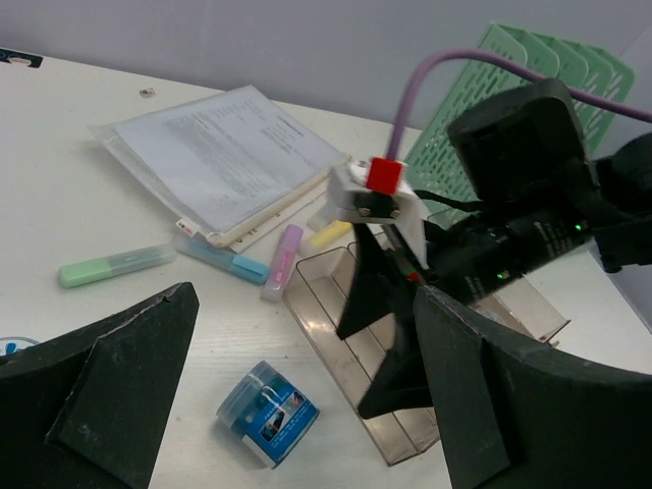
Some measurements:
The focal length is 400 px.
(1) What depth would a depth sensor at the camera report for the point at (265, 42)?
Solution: 68.0 cm
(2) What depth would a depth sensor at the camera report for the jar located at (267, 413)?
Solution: 33.4 cm
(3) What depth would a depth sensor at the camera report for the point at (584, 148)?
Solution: 22.9 cm
